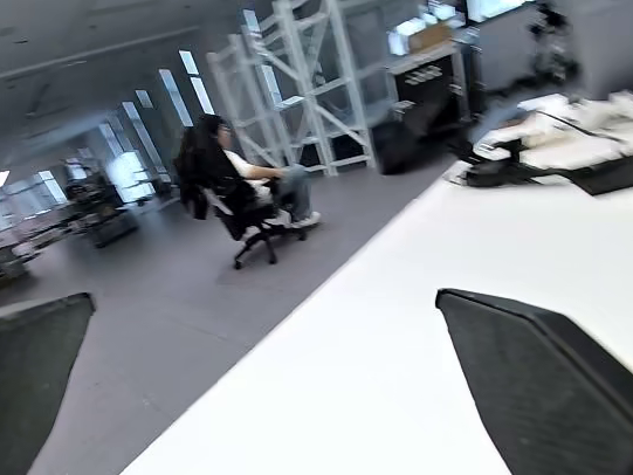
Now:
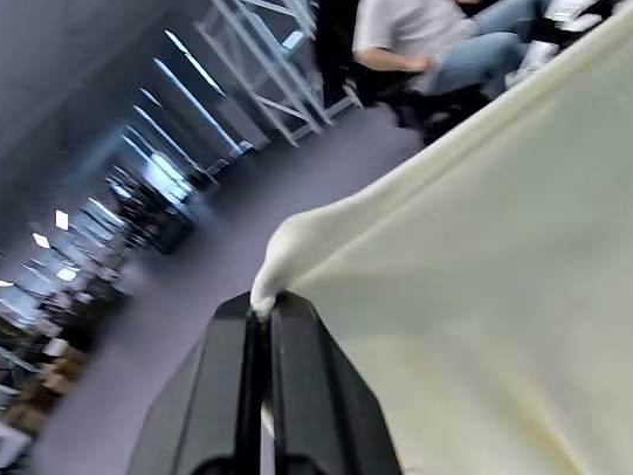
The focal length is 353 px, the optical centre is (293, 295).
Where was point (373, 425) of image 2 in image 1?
on the gripper
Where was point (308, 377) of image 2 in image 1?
on the gripper
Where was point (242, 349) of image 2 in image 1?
on the gripper
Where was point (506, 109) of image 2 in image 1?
moved
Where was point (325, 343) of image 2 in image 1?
on the gripper
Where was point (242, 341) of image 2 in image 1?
on the gripper
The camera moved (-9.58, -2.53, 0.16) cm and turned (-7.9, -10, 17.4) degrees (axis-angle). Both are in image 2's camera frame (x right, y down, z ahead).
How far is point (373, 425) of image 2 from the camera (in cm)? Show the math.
Same point in image 1: it moves with the camera, so can't triangulate
Estimated depth ≈ 6.0 cm
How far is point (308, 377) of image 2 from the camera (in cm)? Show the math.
Same point in image 1: it moves with the camera, so can't triangulate
Estimated depth ≈ 6.4 cm
